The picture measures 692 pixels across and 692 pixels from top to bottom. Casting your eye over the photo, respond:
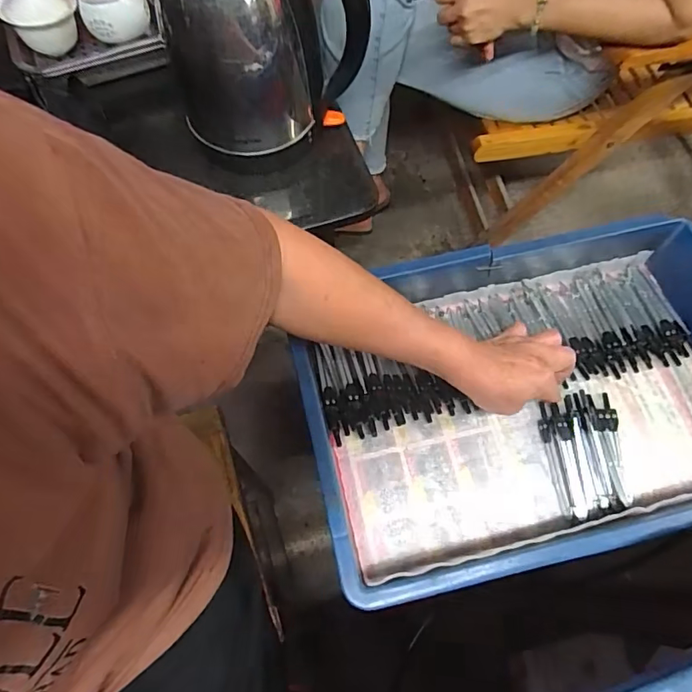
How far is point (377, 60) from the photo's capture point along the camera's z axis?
2.547 ft

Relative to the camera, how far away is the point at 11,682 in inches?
8.20

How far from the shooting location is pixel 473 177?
123.1 centimetres

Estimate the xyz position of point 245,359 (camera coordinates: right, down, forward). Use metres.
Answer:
(-0.064, 0.009, 0.317)

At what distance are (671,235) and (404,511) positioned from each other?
15.50 inches

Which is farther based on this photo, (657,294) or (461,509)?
(657,294)

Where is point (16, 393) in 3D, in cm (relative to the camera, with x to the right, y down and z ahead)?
(-11.2, 1.7, 17.0)

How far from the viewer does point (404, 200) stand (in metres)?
1.265

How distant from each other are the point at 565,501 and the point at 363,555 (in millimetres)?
194

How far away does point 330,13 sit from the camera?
848mm

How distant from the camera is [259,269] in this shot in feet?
0.984

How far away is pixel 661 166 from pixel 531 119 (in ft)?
1.810

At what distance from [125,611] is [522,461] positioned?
1.172ft

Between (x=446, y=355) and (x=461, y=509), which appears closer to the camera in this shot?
(x=446, y=355)

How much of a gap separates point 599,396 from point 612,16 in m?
0.475

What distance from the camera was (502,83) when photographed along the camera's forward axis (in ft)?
2.641

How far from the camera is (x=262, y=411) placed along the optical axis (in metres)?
0.984

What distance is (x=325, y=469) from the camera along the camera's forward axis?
403 mm

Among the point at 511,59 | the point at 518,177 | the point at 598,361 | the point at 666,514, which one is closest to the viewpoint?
the point at 666,514

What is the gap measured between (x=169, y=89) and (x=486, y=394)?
56.8 centimetres

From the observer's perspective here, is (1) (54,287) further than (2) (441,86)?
No

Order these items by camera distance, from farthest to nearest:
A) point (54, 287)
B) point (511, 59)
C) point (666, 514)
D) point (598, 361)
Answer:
point (511, 59), point (598, 361), point (666, 514), point (54, 287)

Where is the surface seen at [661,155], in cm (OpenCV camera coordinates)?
(80.2, -47.9, 125.9)
